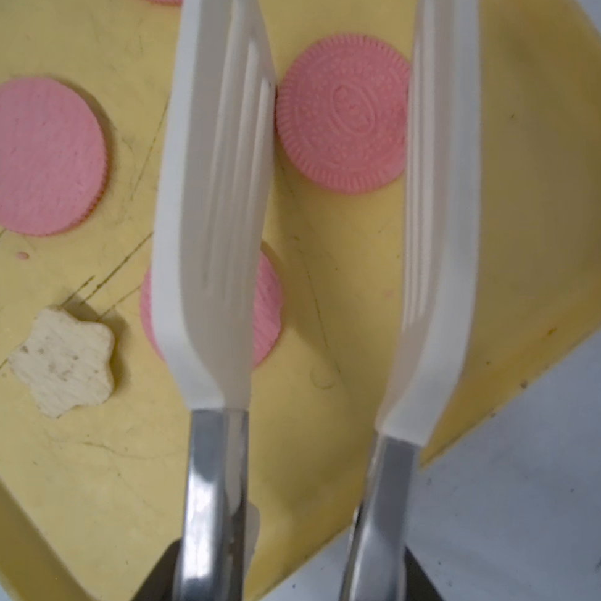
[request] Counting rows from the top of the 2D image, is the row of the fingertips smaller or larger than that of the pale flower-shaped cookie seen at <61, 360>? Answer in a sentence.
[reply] The row number is larger for the fingertips.
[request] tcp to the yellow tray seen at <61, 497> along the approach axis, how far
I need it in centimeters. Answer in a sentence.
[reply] Looking down the gripper's axis, the fingertips are behind the yellow tray seen at <61, 497> by 3.2 centimeters.
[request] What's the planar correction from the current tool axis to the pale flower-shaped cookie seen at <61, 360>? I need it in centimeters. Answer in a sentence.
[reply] To center the pale flower-shaped cookie seen at <61, 360> on the tool axis, the gripper moves 6.8 centimeters left and 2.4 centimeters up.
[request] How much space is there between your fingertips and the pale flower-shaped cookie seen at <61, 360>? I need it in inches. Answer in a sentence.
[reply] The pale flower-shaped cookie seen at <61, 360> lies roughly 3.3 inches from the fingertips.
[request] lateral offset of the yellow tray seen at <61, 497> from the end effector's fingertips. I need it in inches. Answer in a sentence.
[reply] Measured left/right from the fingertips, the yellow tray seen at <61, 497> sits 2.9 inches left.
